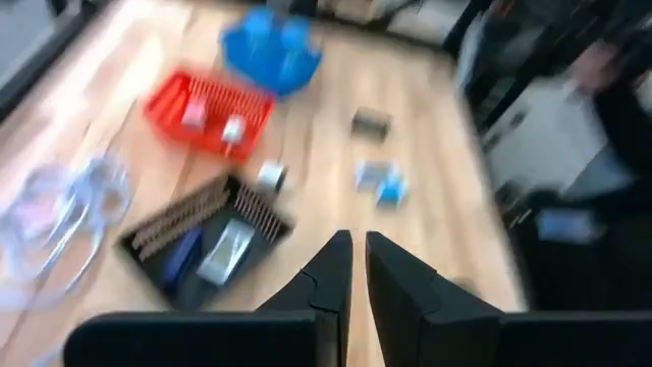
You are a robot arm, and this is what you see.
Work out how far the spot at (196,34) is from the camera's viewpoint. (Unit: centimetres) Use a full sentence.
Along the camera's viewing axis, the spot at (196,34) is 62.9 cm out.
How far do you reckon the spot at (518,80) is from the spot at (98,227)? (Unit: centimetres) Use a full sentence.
distance from the spot at (518,80) to the spot at (98,227) is roughly 94.3 cm
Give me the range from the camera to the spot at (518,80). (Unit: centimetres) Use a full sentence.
The spot at (518,80) appears at a camera distance of 84.2 cm.
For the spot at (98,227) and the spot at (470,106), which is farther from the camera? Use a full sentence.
Of the spot at (98,227) and the spot at (470,106), the one farther from the camera is the spot at (470,106).
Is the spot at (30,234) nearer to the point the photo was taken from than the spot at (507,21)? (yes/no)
yes
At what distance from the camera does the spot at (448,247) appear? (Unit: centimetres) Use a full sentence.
Seen from the camera, the spot at (448,247) lies at a depth of 50.1 cm.
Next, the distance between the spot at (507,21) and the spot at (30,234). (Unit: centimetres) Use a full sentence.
Measured point to point, the spot at (507,21) and the spot at (30,234) are 94.4 cm apart.
